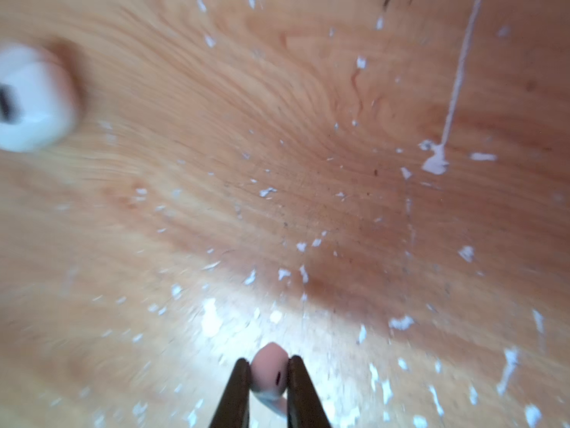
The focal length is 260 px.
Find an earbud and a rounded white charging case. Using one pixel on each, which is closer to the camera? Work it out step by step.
Earbud: pixel (269, 366), depth ≈ 8.9 cm
Rounded white charging case: pixel (18, 88), depth ≈ 13.1 cm
Compare the depths: 8.9 < 13.1
Closer: earbud
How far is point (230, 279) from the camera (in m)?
0.14
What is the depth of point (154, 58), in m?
0.14
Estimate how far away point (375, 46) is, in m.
0.13
